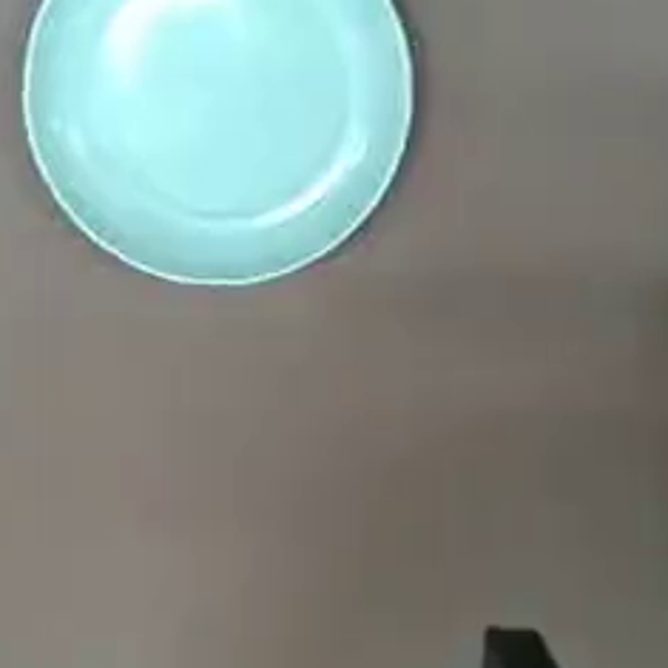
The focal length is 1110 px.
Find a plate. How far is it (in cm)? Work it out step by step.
Pixel: (217, 52)
Opposite edges: (24, 89), (410, 89)
Size in pixels = 410 - 24 = 386 px
Physical size ~ 20.2 cm
Depth = focal length * physical size / size in pixels = 1110 * 20.2 / 386 = 58.1 cm
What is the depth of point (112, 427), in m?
0.64
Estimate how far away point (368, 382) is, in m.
0.63
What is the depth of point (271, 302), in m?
0.62
